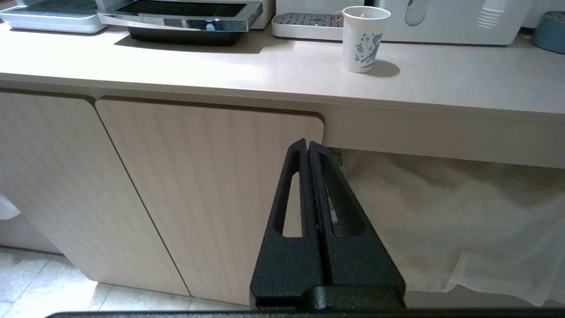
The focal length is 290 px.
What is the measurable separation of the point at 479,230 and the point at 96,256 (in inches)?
44.30

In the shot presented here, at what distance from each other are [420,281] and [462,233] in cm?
16.3

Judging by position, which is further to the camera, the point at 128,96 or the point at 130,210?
the point at 130,210

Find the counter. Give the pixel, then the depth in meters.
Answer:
[265, 75], 0.477 meters

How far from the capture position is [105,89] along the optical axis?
485 millimetres

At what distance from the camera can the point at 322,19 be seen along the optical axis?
616 mm

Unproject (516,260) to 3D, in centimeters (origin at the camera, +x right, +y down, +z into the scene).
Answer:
(57.7, 24.4, 70.6)

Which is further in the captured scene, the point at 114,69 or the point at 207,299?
the point at 207,299

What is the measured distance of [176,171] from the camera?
583 mm

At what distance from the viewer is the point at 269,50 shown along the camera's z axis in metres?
0.559

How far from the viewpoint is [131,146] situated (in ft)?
1.817

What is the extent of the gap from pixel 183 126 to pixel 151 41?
0.743ft

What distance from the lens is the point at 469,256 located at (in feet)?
2.422

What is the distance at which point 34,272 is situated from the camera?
1.160 meters

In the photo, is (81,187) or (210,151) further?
(81,187)

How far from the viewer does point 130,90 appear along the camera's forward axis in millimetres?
475

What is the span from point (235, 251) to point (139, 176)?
1.034 feet

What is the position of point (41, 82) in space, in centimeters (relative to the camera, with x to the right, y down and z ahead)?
(-41.1, -13.5, 48.7)
